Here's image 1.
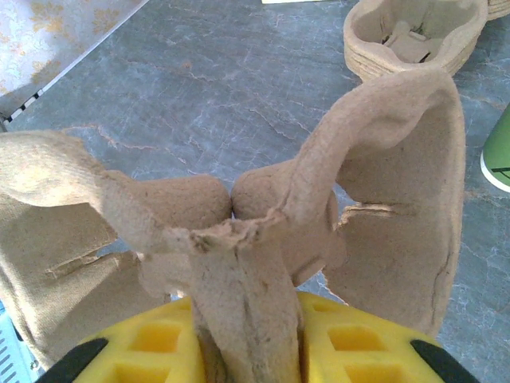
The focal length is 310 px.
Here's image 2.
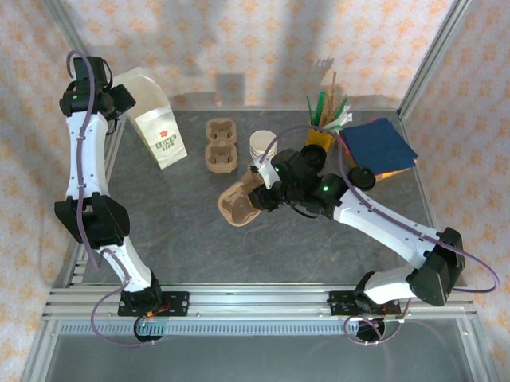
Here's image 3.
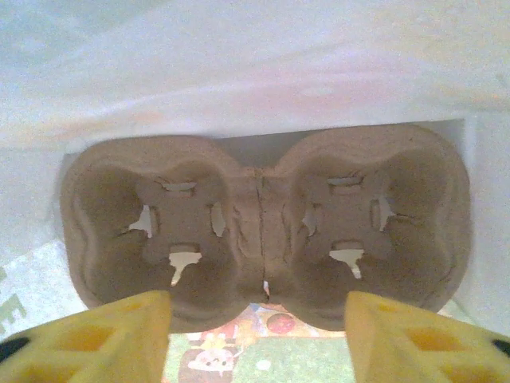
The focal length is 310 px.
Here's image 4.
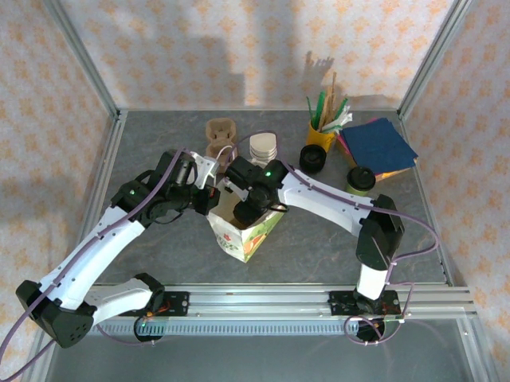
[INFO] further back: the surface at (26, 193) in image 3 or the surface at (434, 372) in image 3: the surface at (26, 193) in image 3
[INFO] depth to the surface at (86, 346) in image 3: 2.9 in
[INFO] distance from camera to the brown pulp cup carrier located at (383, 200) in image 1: 4.8 in
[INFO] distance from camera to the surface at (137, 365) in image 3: 2.8 in
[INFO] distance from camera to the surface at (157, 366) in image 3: 3.3 in
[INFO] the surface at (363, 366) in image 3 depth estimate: 3.1 in
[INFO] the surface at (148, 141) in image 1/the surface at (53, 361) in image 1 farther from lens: the surface at (148, 141) in image 1
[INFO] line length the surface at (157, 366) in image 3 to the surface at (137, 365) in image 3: 0.6 in
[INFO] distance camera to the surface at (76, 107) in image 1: 18.5 in
